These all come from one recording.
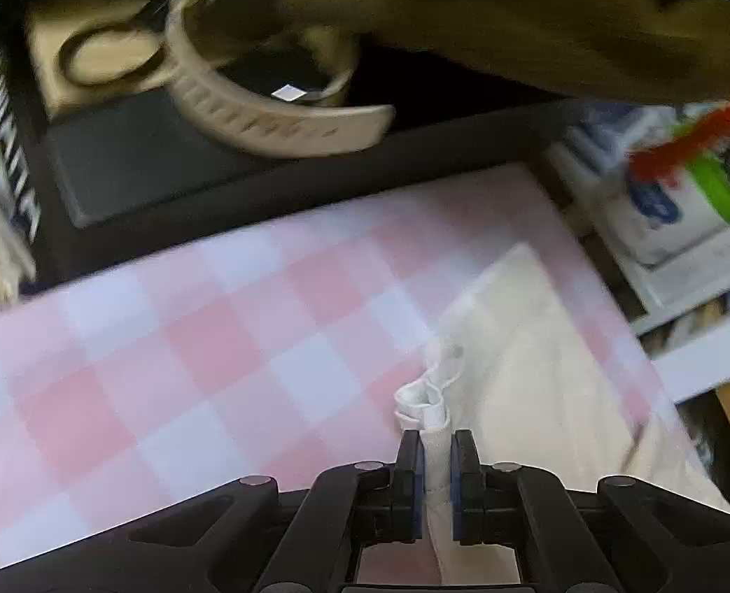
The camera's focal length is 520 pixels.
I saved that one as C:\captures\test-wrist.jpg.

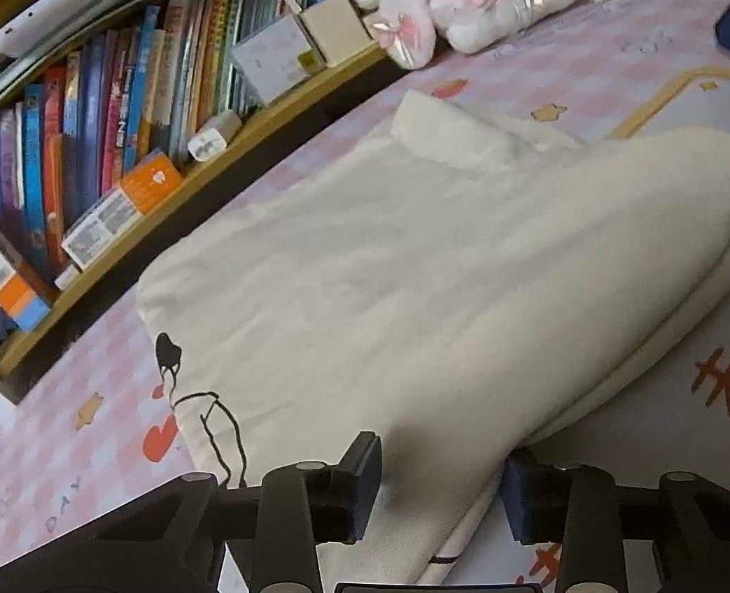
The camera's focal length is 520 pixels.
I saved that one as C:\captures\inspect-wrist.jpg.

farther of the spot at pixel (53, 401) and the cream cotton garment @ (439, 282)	spot at pixel (53, 401)
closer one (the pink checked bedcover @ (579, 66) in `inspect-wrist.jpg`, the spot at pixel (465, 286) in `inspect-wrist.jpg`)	spot at pixel (465, 286) in `inspect-wrist.jpg`
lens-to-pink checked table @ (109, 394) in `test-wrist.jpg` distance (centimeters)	10.6
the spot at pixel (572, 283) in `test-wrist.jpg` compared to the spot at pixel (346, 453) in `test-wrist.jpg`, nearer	spot at pixel (346, 453) in `test-wrist.jpg`
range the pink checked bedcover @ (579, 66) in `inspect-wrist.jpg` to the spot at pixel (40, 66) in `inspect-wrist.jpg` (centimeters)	50.9
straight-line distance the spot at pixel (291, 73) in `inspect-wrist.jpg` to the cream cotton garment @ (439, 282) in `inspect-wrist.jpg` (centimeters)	42.2
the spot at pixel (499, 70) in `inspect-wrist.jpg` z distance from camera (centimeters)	40.5
